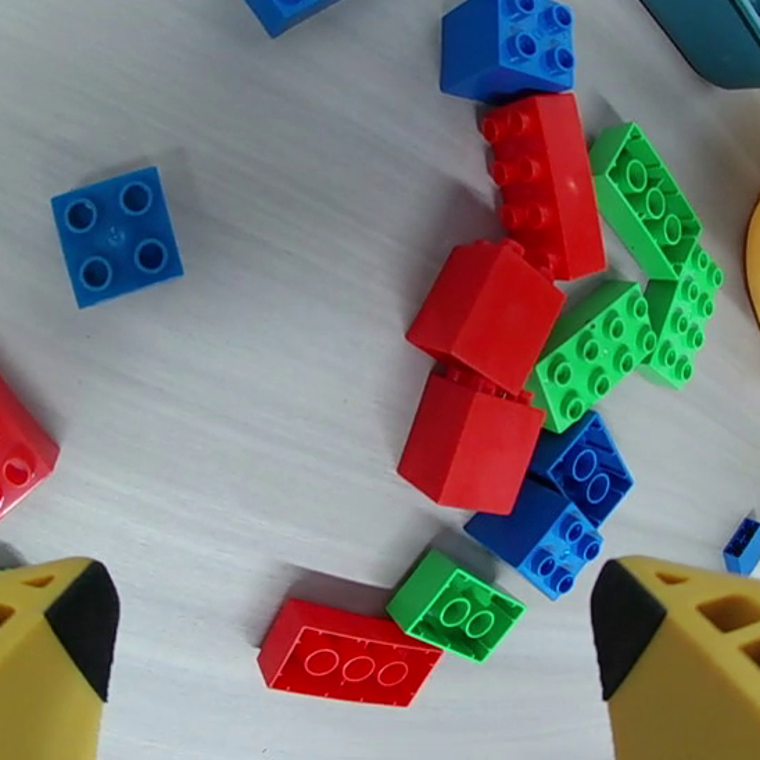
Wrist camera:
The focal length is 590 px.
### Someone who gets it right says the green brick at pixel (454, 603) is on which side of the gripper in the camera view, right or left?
Right

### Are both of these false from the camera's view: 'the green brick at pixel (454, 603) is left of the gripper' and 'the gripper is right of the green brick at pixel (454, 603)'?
Yes

